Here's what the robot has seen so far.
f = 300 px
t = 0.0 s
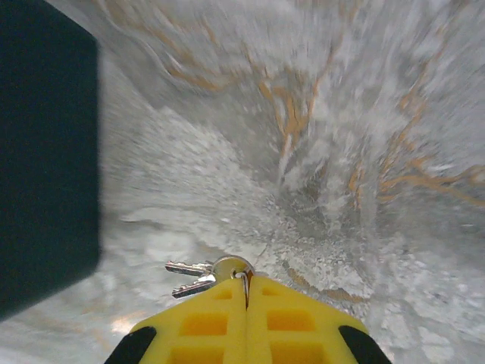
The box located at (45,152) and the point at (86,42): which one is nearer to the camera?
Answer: The box located at (45,152).
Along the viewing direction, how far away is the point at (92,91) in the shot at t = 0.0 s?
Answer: 14.1 cm.
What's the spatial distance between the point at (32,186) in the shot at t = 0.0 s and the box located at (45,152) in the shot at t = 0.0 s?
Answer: 1.5 cm.
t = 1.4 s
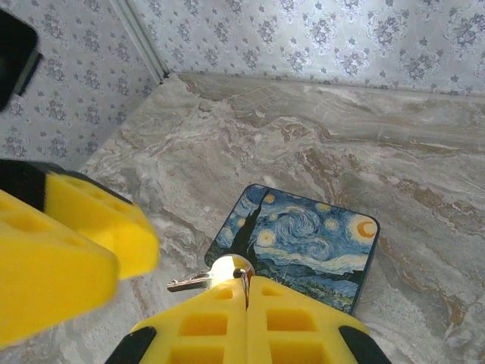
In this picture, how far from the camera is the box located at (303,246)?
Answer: 33.0 cm.
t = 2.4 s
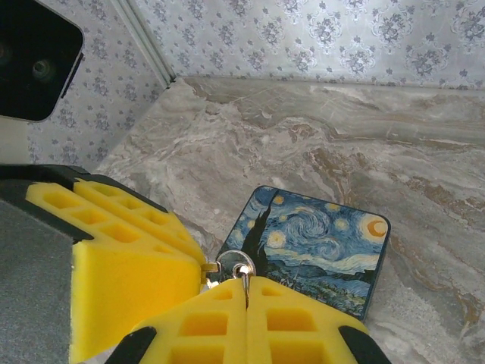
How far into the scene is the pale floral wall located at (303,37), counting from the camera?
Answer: 58.6 cm.
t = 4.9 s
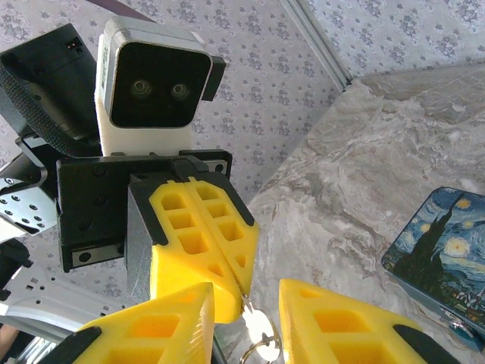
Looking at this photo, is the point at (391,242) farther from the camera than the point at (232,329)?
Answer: No.
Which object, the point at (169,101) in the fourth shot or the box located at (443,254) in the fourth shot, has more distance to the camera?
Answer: The box located at (443,254) in the fourth shot.
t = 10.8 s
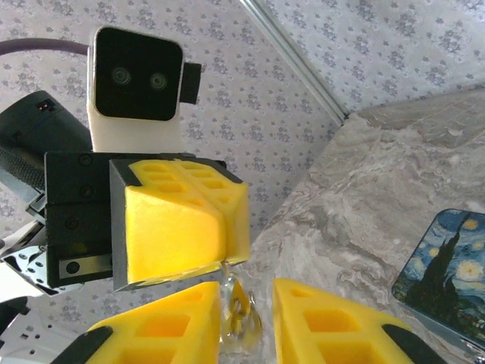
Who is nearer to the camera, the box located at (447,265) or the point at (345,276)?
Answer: The box located at (447,265).
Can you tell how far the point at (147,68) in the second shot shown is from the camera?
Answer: 84.6 cm.
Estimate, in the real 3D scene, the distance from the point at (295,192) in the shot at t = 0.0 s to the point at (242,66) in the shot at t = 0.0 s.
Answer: 6.2 cm.
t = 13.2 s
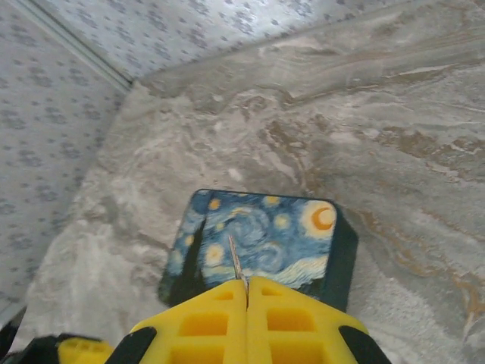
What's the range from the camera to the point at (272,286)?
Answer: 8.3 cm.
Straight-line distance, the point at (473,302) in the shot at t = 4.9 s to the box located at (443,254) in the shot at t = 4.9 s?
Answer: 5.5 cm.
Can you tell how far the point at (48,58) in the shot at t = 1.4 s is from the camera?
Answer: 62.8 cm.
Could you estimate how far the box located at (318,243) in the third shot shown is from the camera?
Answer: 33.2 cm.
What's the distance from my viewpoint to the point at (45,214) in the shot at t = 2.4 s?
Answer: 8.5 cm.
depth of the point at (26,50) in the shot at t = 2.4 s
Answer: 10.5 cm.
